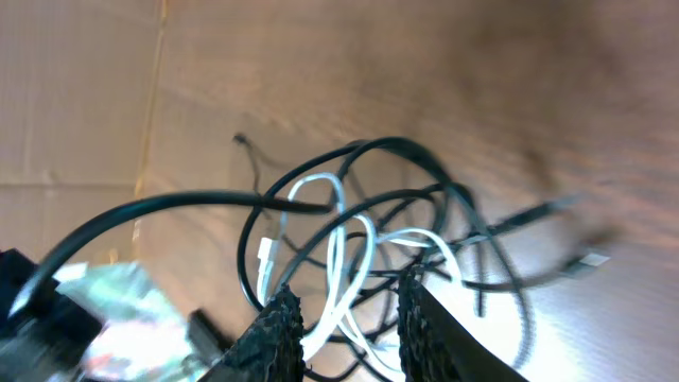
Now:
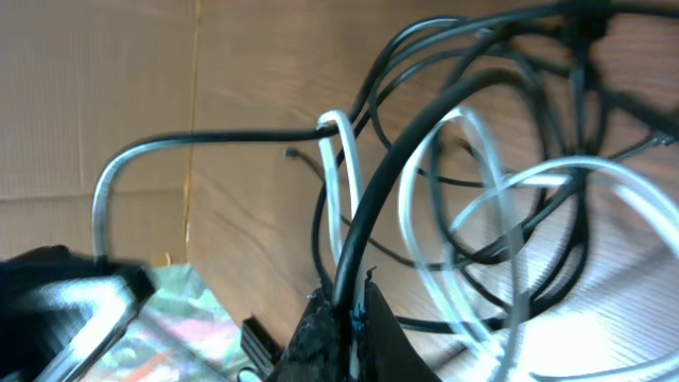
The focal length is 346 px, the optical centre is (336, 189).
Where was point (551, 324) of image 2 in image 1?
[456, 285]
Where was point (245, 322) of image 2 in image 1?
[193, 313]
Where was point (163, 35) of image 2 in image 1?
[126, 33]
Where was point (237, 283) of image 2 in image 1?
[187, 278]
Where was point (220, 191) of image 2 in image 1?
[174, 187]
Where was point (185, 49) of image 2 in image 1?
[147, 48]
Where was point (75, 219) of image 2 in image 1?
[15, 209]
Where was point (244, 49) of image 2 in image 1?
[207, 53]
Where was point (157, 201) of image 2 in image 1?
[107, 196]
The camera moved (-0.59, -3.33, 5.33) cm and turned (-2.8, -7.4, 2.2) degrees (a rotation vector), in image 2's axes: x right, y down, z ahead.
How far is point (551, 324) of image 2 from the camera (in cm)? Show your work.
In image 1: (456, 285)
Lens distortion: small
With the camera's turn undone = (456, 285) rotated by (2.8, 7.4, -2.2) degrees = (510, 266)
Shift in y = 266 − 324 = -58 px
Pixels from centre = 266 − 189 = 77 px
Depth = (focal length × move down − pixels from centre × move ahead) / shift = (346 × (-3.33) − 77 × 5.33) / (-58) = (-1152.18 − 410.41) / (-58) = -1562.59 / (-58) = 26.9 cm
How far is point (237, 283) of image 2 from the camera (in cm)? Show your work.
In image 1: (187, 278)
Lens distortion: small
With the camera's turn undone = (187, 278) rotated by (2.8, 7.4, -2.2) degrees = (242, 261)
Shift in y = 261 − 283 = -22 px
Pixels from centre = 261 − 189 = 72 px
Depth = (focal length × move down − pixels from centre × move ahead) / shift = (346 × (-3.33) − 72 × 5.33) / (-22) = (-1152.18 − 383.76) / (-22) = -1535.94 / (-22) = 69.8 cm
